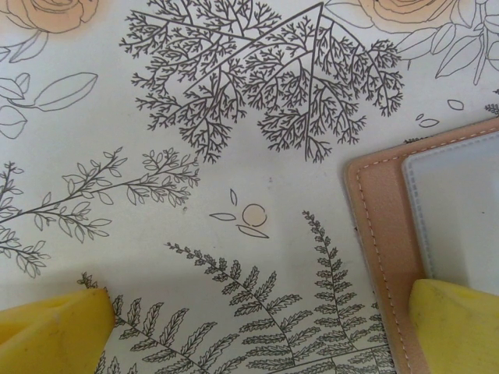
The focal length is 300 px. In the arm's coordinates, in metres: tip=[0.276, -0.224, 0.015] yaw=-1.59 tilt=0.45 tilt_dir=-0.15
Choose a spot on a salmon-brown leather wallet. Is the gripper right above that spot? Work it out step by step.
Salmon-brown leather wallet: pixel (375, 178)
Going straight down, the gripper lands at: (257, 296)
Gap right in the picture ≈ 0.037 m
Gap up in the picture ≈ 0.037 m
Picture right, in the arm's axes = (cos(yaw), sin(yaw)) = (cos(-1.59), sin(-1.59)) = (-0.019, -1.000)
Picture up, in the arm's axes = (-sin(yaw), cos(yaw)) = (1.000, -0.019)
Move = gap right · picture right + gap up · picture up = 0.037 · (-0.019, -1.000) + 0.037 · (1.000, -0.019) = (0.036, -0.038) m
Target = tip + move = (0.276, -0.224) + (0.036, -0.038) = (0.312, -0.262) m
Length of the move = √(0.036² + (-0.038)²) = 0.052 m
Lined up (within 0.02 m)? 0.052 ≥ 0.02, so no
